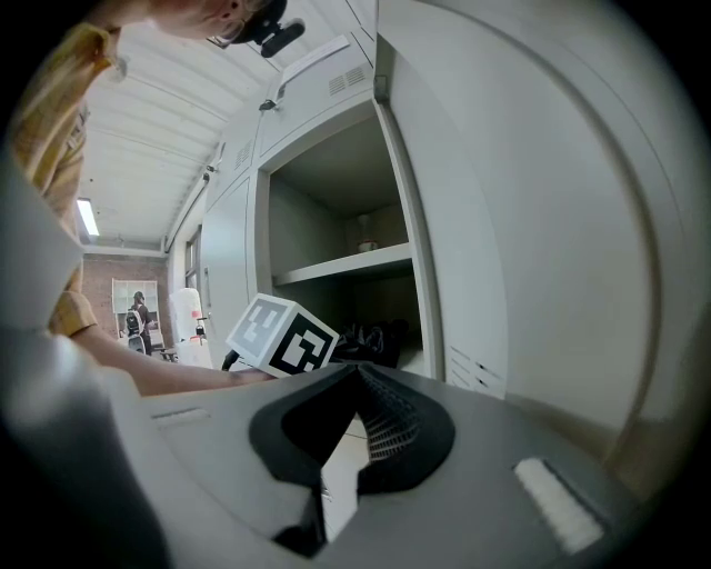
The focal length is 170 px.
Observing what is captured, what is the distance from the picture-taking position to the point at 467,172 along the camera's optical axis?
70 mm

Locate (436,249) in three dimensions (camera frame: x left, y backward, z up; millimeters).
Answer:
(-68, -136, 28)

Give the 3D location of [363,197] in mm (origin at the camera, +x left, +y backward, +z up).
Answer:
(-20, -459, 247)

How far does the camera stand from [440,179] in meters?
0.103

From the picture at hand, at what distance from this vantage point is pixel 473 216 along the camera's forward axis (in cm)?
7.7

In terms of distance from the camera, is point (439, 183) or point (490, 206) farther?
point (439, 183)

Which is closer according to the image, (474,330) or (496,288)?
(496,288)

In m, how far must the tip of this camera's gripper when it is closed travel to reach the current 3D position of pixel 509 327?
0.095

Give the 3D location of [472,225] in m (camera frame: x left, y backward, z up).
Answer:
(-0.064, -0.080, 0.032)

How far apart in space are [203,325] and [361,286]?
1.668 ft

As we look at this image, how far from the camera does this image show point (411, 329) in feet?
1.686

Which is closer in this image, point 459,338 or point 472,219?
point 472,219

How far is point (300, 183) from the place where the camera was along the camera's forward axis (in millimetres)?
347

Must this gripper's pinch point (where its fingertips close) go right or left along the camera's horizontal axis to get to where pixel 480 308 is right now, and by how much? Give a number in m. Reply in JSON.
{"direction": "right", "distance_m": 0.079}

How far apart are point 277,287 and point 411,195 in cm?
25.6

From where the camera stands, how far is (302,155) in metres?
0.258

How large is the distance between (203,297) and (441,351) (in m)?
0.545

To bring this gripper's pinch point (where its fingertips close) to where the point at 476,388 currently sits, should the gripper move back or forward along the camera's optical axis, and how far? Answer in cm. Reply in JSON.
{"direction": "back", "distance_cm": 1.9}

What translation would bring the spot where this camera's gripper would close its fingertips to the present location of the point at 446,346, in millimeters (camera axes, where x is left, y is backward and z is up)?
(-87, -29, -5)

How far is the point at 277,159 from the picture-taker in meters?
0.246

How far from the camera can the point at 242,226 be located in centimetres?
27.1

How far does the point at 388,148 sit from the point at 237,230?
0.301 m

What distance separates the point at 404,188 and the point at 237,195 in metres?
0.347

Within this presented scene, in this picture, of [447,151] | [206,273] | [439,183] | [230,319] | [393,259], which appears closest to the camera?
[447,151]

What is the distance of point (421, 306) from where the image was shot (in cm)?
14.2

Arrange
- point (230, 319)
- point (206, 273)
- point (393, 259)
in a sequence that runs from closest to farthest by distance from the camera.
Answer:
1. point (393, 259)
2. point (230, 319)
3. point (206, 273)

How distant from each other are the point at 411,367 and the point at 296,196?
46.0 cm
